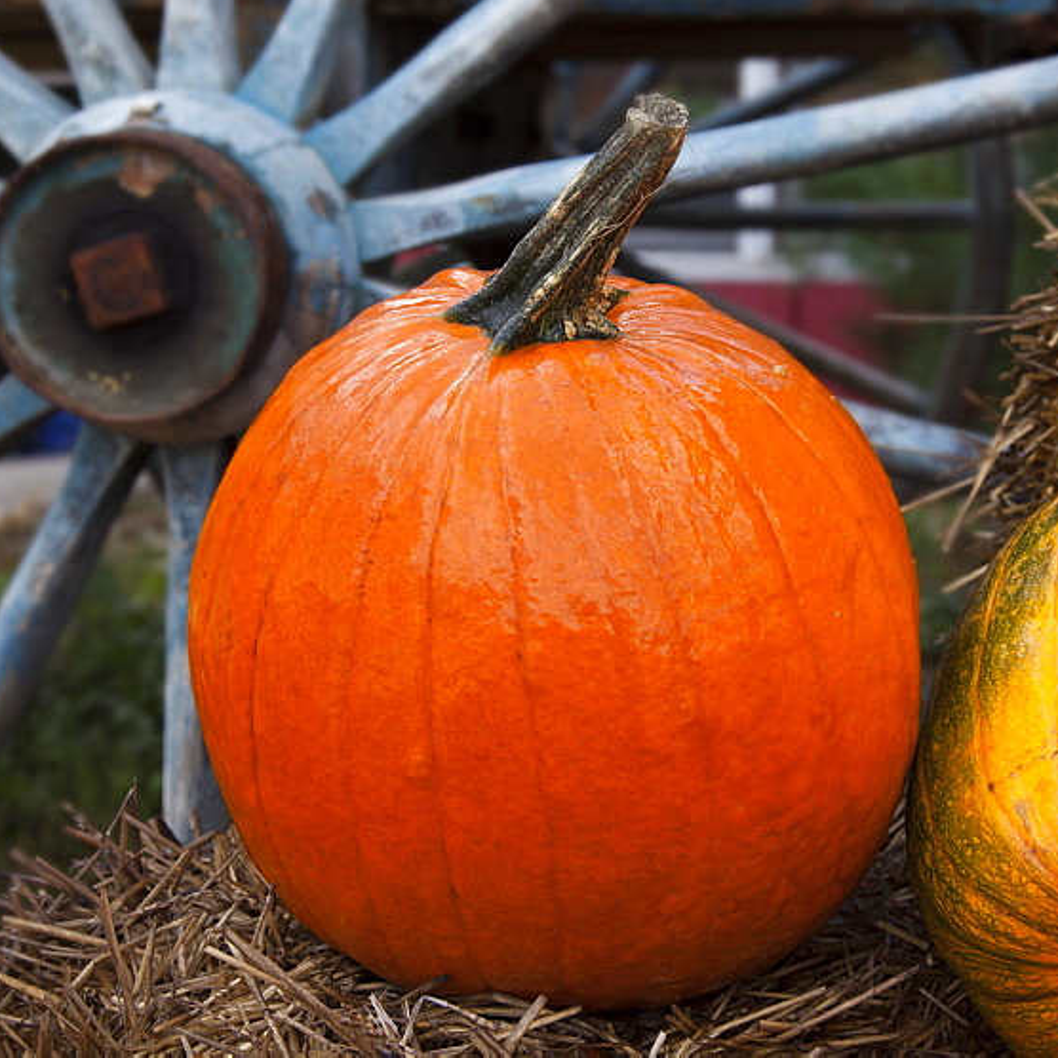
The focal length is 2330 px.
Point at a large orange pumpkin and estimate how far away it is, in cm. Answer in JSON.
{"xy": [556, 632], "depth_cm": 91.2}
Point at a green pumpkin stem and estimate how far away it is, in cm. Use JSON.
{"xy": [579, 240], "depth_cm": 95.2}
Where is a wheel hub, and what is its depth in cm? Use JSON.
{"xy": [166, 265], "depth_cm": 112.3}
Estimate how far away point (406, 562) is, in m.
0.923
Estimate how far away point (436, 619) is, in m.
0.917
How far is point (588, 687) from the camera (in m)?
0.912
